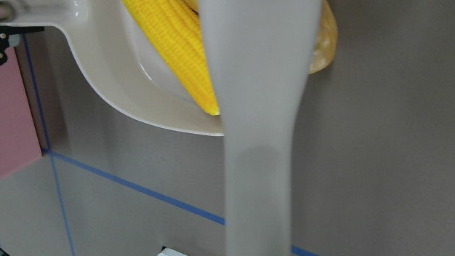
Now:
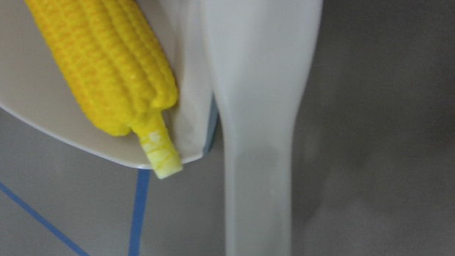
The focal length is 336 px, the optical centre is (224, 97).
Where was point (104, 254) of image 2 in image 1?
[224, 201]
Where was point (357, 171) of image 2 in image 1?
[376, 69]
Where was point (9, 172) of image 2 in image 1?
[142, 166]
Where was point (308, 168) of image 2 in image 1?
[348, 78]
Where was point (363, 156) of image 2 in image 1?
[376, 58]
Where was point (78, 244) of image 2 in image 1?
[204, 201]
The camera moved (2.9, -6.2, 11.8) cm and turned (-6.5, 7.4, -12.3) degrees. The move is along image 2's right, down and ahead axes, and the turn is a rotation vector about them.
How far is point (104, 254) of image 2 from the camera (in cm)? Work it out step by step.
Match in image 1: (224, 201)
Lens distortion: small
Without the rotation = (224, 201) rotated by (6.5, -7.4, 12.3) degrees = (163, 155)
Disparity in y = 155 - 254 = -99 px
Pixels from centre = 155 - 97 = 58 px
Depth = (focal length * move down - pixels from centre * move ahead) / disparity = (336 * (-6.2) - 58 * 11.8) / (-99) = (-2083.2 - 684.4) / (-99) = -2767.6 / (-99) = 28.0 cm
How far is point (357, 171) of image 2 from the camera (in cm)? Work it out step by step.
Match in image 1: (376, 69)
Lens distortion: small
Without the rotation = (376, 69) rotated by (6.5, -7.4, 12.3) degrees = (334, 60)
Disparity in y = 60 - 171 = -111 px
Pixels from centre = 60 - 97 = -37 px
Depth = (focal length * move down - pixels from centre * move ahead) / disparity = (336 * (-6.2) - (-37) * 11.8) / (-111) = (-2083.2 - (-436.6)) / (-111) = -1646.6 / (-111) = 14.8 cm
